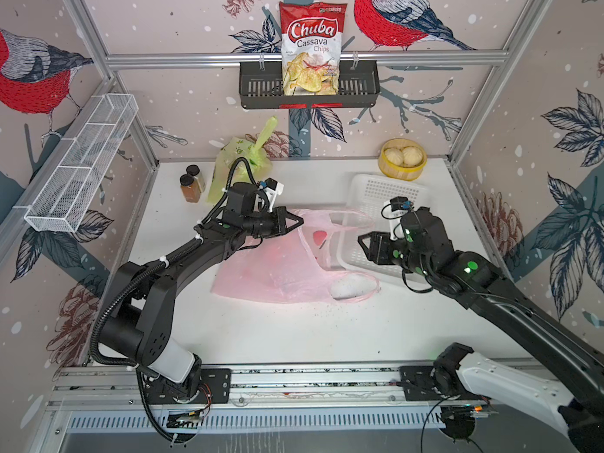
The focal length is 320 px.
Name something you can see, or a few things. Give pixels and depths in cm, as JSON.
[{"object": "green avocado print plastic bag", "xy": [236, 147], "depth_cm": 98.5}, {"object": "pink plastic bag", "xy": [290, 265], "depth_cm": 87.5}, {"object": "yellow bowl with buns", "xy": [400, 159], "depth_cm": 115.2}, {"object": "white wire mesh shelf", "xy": [114, 111], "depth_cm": 94.3}, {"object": "brown spice jar", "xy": [190, 190], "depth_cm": 105.8}, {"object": "Chuba cassava chips bag", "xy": [310, 63], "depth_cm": 86.7}]
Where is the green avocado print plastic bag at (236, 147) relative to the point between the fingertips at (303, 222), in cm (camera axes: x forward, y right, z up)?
14.5, -20.0, 21.6
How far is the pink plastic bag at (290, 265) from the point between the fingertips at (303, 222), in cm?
13.3
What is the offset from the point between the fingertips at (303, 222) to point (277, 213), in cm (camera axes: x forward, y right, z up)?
-8.0, -6.7, 3.0
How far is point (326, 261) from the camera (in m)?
0.913
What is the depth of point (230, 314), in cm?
86.3
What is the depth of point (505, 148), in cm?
98.9
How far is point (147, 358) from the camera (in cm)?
44.8
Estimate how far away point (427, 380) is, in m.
0.745
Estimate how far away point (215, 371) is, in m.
0.761
